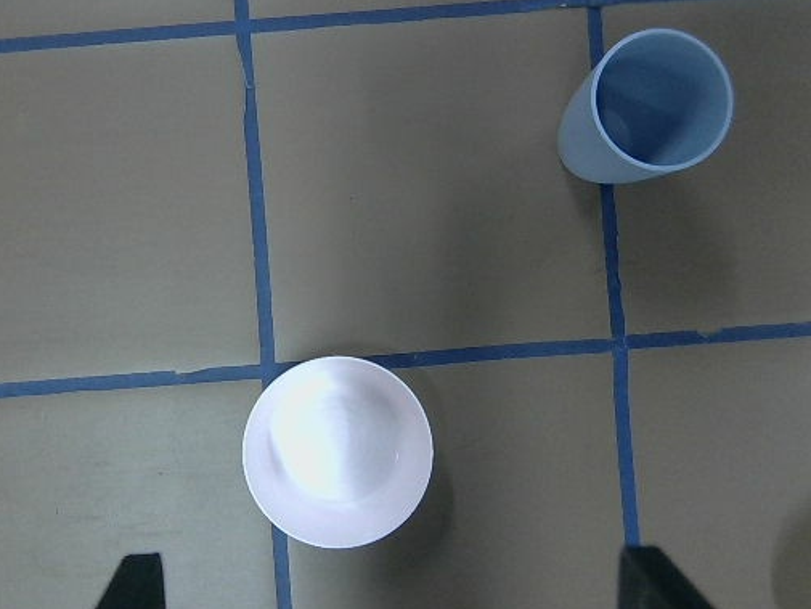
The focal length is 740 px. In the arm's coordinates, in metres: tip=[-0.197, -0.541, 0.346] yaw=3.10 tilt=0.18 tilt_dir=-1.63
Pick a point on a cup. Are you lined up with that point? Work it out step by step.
Cup: at (651, 111)
Going straight down, the gripper lands at: (351, 418)
Offset right in the picture ≈ 0.194 m
Offset up in the picture ≈ 0.194 m
Picture right, in the arm's axes = (cos(yaw), sin(yaw)) = (cos(3.10), sin(3.10)) = (-0.999, 0.042)
Picture up, in the arm's axes = (-sin(yaw), cos(yaw)) = (-0.042, -0.999)
Move = offset right × picture right + offset up × picture up = 0.194 × (-0.999, 0.042) + 0.194 × (-0.042, -0.999) = (-0.202, -0.186) m
New position = tip + move = (-0.197, -0.541) + (-0.202, -0.186) = (-0.399, -0.727) m
Distance to move = √((-0.202)² + (-0.186)²) = 0.275 m
Lined up (within 0.02 m)? 0.275 ≥ 0.02, so no
